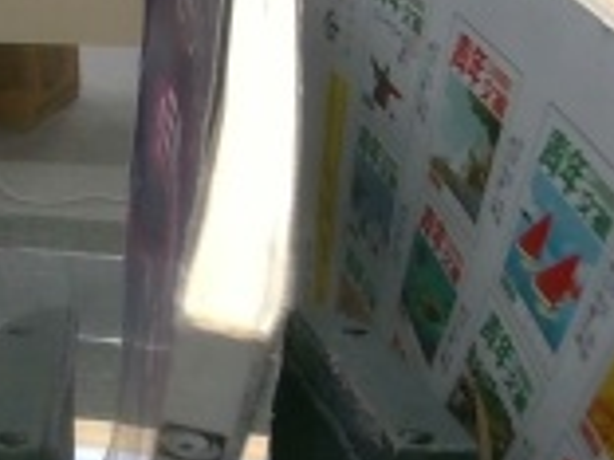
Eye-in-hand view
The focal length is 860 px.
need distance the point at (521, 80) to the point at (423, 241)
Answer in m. roughly 0.055 m
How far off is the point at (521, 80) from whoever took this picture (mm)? It's about 134 mm away.
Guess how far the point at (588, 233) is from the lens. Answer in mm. Depth: 132 mm.
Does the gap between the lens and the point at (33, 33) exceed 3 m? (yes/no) no
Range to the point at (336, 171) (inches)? About 8.5 in from the camera.
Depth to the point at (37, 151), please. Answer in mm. Somewhere near 1831 mm.
